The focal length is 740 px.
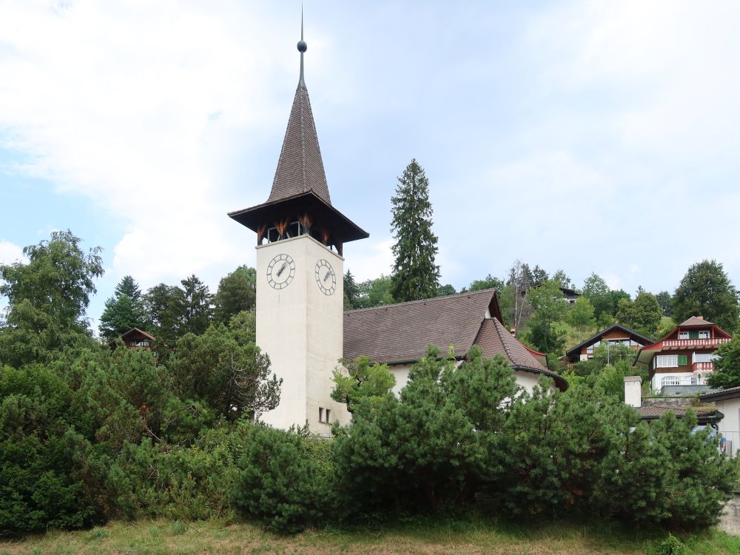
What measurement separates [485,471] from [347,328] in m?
17.1

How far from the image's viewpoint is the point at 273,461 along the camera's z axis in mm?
17328

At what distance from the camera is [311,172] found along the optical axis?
31.1 m

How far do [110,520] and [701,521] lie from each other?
14.4 m

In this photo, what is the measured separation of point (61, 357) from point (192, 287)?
80.2 feet

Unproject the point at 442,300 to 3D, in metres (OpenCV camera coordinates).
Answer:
(3.13, 1.01, 32.12)

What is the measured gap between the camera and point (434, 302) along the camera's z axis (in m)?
32.3

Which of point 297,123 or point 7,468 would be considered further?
point 297,123

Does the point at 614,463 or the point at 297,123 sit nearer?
the point at 614,463

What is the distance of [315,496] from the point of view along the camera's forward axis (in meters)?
17.6

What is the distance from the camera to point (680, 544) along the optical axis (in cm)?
1526

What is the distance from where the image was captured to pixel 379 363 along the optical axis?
28.9 m

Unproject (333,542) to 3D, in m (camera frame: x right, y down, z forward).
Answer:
(-0.85, 6.16, 17.19)

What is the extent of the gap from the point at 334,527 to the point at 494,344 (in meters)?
12.7

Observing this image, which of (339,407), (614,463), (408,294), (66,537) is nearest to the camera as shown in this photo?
(614,463)

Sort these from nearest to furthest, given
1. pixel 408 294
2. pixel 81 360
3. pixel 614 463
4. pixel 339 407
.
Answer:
pixel 614 463
pixel 81 360
pixel 339 407
pixel 408 294

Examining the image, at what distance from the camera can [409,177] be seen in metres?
55.5

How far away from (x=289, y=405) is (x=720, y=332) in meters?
37.8

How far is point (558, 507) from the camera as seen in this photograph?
1745 cm

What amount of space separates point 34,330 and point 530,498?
1030 inches

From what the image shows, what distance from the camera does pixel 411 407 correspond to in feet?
52.6

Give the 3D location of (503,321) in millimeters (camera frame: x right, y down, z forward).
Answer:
(6302, 2077, 34906)
